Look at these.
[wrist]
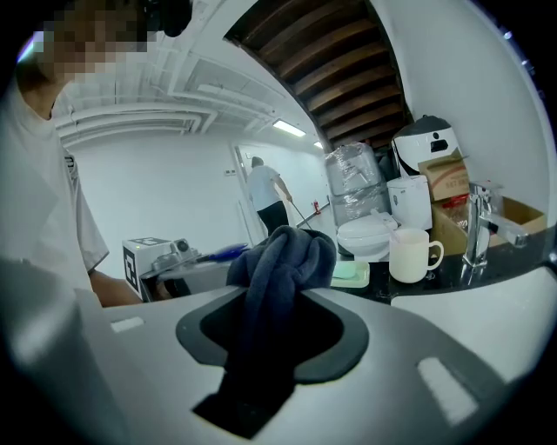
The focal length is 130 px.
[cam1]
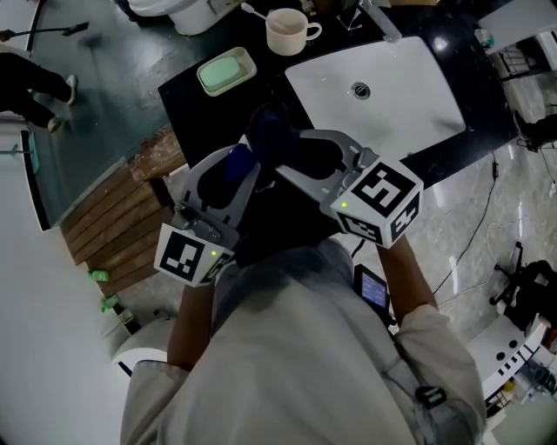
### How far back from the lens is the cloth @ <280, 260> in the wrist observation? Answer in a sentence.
The picture puts the cloth @ <280, 260> in the wrist observation at a depth of 0.10 metres.

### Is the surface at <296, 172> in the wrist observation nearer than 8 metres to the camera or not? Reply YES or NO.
YES

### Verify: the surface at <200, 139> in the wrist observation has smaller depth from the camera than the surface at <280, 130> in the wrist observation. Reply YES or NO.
YES

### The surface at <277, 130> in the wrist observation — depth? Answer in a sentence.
Relative to the camera, the surface at <277, 130> in the wrist observation sits at a depth of 3.14 metres.

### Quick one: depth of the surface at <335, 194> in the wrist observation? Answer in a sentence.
The depth of the surface at <335, 194> in the wrist observation is 1.22 metres.

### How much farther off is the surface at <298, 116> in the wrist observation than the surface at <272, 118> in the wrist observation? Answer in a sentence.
The offset in depth of the surface at <298, 116> in the wrist observation relative to the surface at <272, 118> in the wrist observation is 0.33 metres.

